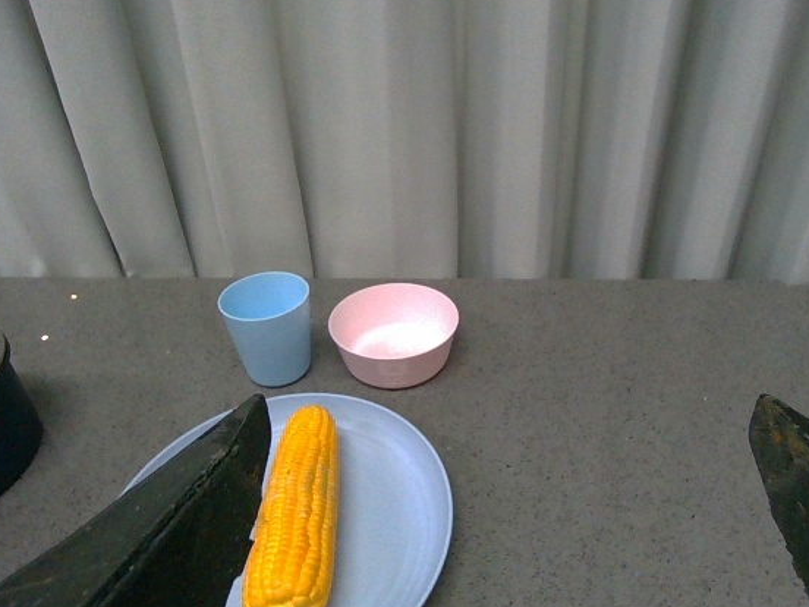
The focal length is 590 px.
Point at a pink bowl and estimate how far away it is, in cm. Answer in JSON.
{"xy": [393, 330], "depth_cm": 59.0}
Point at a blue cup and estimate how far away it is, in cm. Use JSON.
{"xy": [263, 345], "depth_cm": 49.4}
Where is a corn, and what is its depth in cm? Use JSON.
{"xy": [289, 572], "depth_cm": 31.6}
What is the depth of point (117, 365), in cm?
55.6
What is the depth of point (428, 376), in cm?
52.7
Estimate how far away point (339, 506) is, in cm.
40.5
